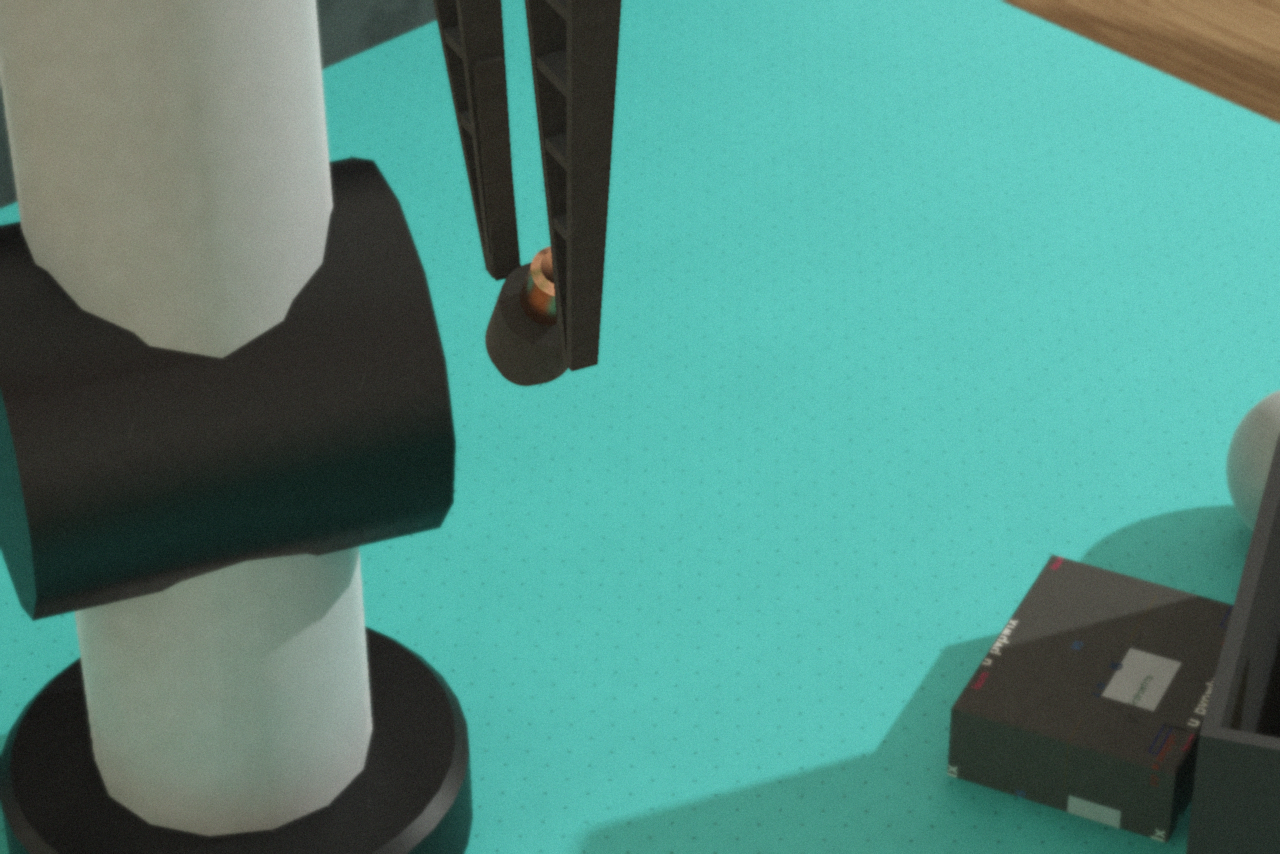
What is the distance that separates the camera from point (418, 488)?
89.7 cm

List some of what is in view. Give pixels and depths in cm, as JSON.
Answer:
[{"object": "box", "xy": [1094, 698], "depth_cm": 101.3}]

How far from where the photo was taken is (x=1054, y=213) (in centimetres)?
130.3

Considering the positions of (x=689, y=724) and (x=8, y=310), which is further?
(x=689, y=724)

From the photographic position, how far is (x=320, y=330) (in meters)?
0.872

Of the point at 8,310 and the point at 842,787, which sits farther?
the point at 842,787

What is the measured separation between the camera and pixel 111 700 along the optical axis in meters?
0.943

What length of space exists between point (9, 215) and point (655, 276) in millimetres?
261

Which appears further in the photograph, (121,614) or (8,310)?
(121,614)

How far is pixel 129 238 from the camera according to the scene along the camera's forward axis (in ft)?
2.765

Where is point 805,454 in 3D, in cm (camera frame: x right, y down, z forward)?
(5.9, 1.0, 117.0)

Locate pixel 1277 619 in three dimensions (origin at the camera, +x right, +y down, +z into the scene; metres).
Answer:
(0.183, 0.055, 0.945)

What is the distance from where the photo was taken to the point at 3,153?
1.302m

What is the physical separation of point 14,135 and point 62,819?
0.717 ft

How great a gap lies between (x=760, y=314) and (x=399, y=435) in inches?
14.99

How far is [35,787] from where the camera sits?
3.194 ft

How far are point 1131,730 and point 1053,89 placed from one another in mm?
451

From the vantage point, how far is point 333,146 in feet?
4.435
